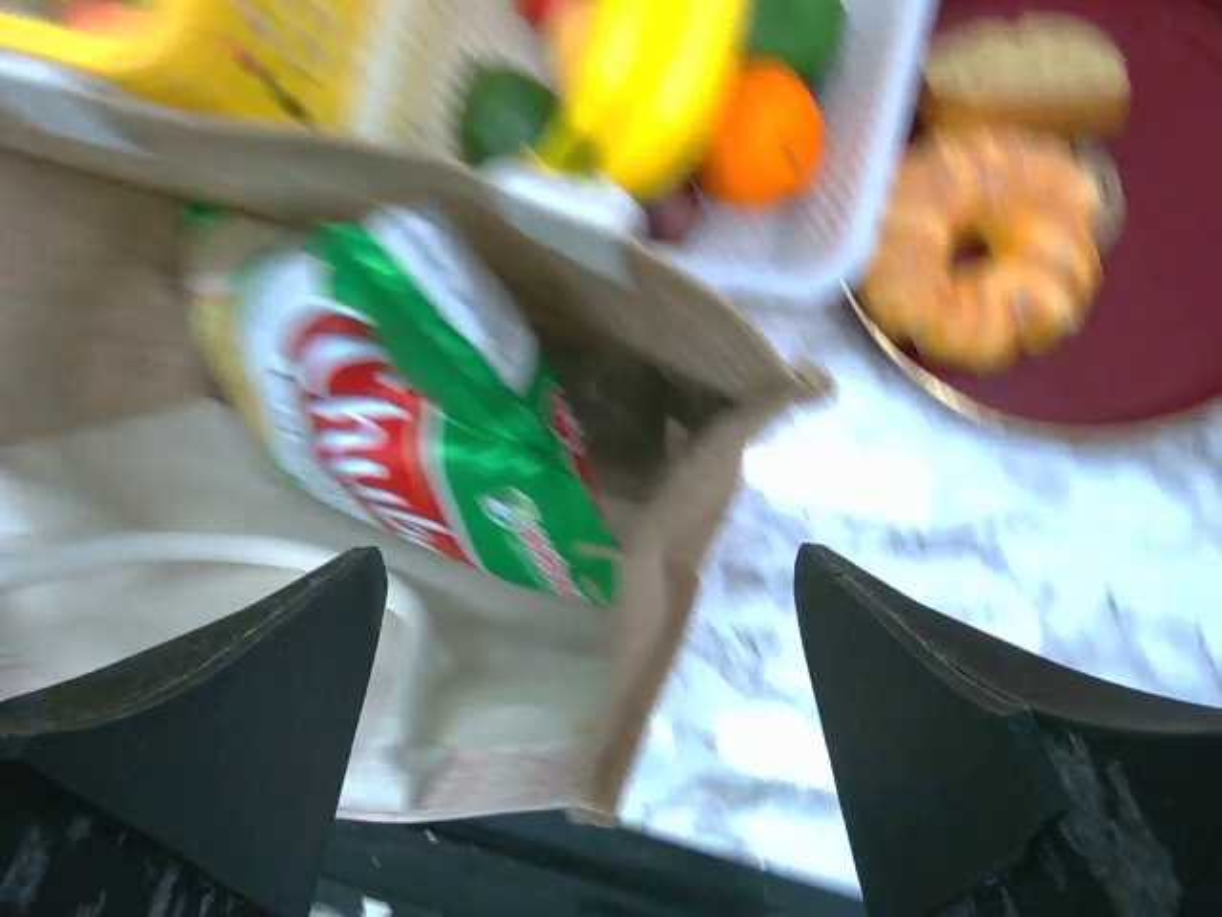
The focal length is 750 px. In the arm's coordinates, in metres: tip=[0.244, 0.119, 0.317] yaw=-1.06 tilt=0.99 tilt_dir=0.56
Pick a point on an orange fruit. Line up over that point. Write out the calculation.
Orange fruit: pixel (764, 130)
Where the gripper would land: (628, 557)
Error right in the picture ≈ 0.070 m
Error up in the picture ≈ 0.219 m
Picture right, in the arm's axes = (cos(yaw), sin(yaw)) = (cos(-1.06), sin(-1.06)) = (0.489, -0.872)
Picture up, in the arm's axes = (-sin(yaw), cos(yaw)) = (0.872, 0.489)
Move = error right × picture right + error up × picture up = 0.070 × (0.489, -0.872) + 0.219 × (0.872, 0.489) = (0.225, 0.046) m
Goal = tip + move = (0.244, 0.119) + (0.225, 0.046) = (0.469, 0.165) m
Length of the move = √(0.225² + 0.046²) = 0.230 m
Lined up already (within 0.02 m)? 0.230 ≥ 0.02, so no
